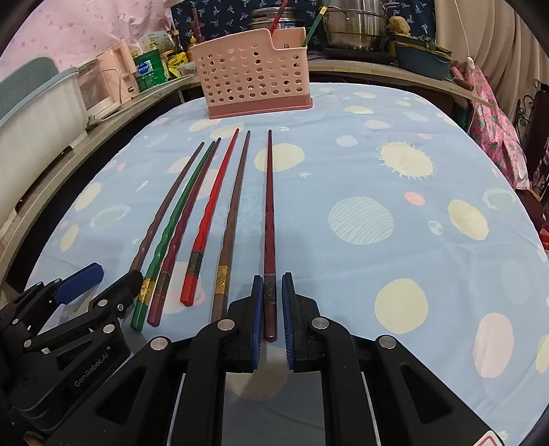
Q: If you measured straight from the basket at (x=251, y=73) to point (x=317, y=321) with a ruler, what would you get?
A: 34.4 cm
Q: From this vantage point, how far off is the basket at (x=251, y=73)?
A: 28.1 cm
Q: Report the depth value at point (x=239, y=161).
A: 22.7 cm
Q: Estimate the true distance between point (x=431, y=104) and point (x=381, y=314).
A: 47.9 cm
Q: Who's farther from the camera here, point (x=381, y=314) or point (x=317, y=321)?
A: point (x=381, y=314)
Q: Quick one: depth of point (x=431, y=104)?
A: 33.1 cm
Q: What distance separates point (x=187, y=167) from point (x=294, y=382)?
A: 23.8 cm
